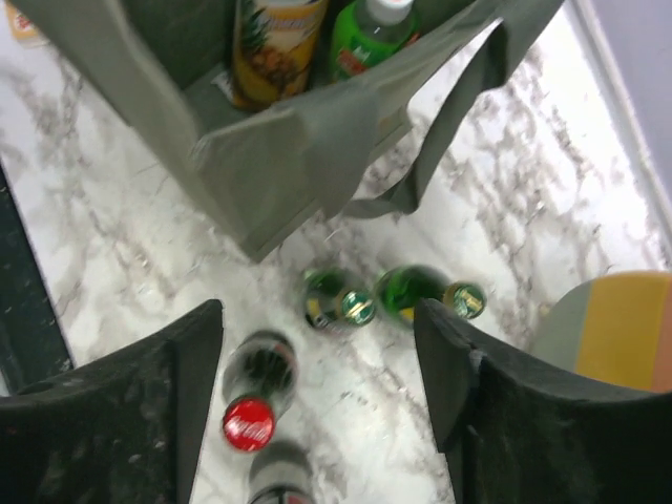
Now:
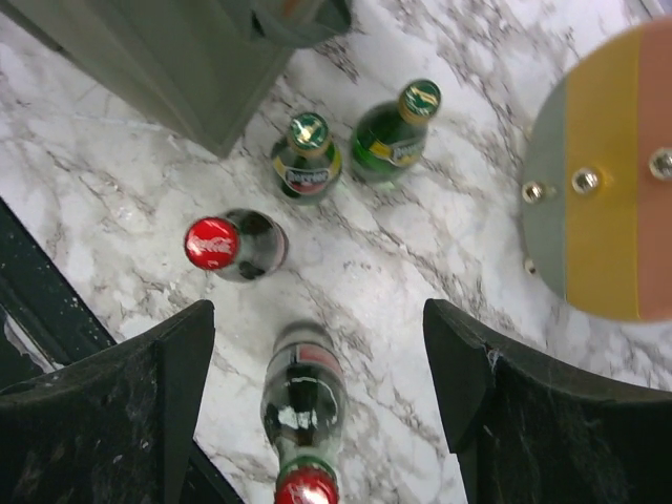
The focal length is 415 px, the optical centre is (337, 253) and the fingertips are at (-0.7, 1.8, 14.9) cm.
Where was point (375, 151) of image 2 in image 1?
[404, 314]
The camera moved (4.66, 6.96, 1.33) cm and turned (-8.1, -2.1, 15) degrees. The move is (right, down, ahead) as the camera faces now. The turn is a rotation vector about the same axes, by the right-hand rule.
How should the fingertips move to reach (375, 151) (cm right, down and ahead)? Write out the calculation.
Same point in image 1: (404, 314)
Lens distortion: small
Without the rotation = (404, 314) rotated by (8.1, 2.1, -15) degrees = (425, 234)
Disparity in y = 234 - 151 = 83 px
Pixels from centre = 234 - 253 = -19 px
Depth = (focal length · move down - pixels from centre · move ahead) / disparity = (415 · 6.96 - (-19) · 1.33) / 83 = (2888.4 - (-25.27)) / 83 = 2913.67 / 83 = 35.1 cm
Right of the camera = (x - centre x) · depth / focal length = (375 - 337) · 35.1 / 415 = 3.2 cm
Down from the camera = (y - centre y) · depth / focal length = (151 - 253) · 35.1 / 415 = -8.6 cm
From the fingertips = (right, down, depth) - fingertips = (3.2, -8.6, 35.1) - (-0.7, 1.8, 14.9) = (3.9, -10.4, 20.2) cm
Between the fingers? no
